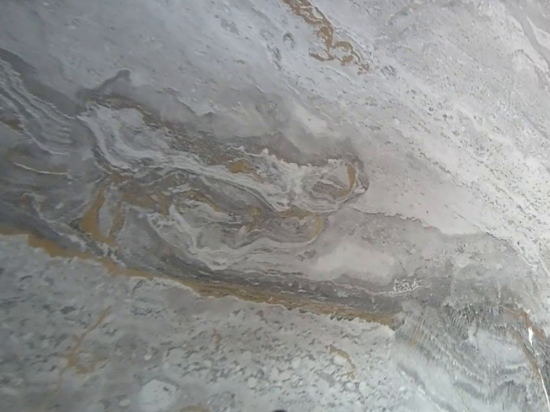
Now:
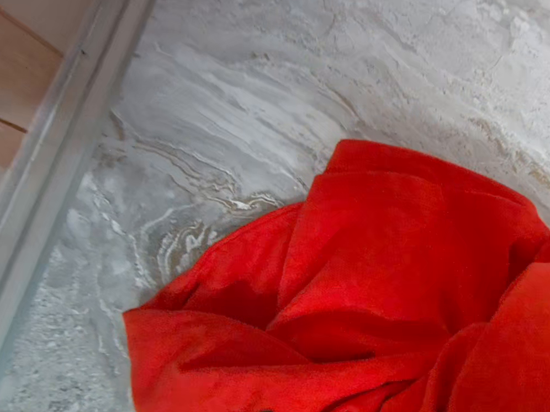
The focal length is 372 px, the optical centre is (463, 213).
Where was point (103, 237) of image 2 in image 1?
out of view
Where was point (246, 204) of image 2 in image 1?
out of view
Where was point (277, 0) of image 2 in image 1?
out of view
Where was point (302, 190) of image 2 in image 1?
out of view
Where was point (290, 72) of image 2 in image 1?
out of view
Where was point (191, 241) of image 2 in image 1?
out of view
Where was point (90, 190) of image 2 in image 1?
out of view
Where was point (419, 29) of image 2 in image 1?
out of view
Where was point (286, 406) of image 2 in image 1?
out of view
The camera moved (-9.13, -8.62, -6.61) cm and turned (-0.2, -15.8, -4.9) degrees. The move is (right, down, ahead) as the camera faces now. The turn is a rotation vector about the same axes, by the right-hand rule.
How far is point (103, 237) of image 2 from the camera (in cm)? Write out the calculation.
Same point in image 1: out of view, so can't triangulate
Estimated depth ≈ 20.5 cm
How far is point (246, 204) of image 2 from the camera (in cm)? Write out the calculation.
Same point in image 1: out of view, so can't triangulate
Estimated depth ≈ 22.0 cm
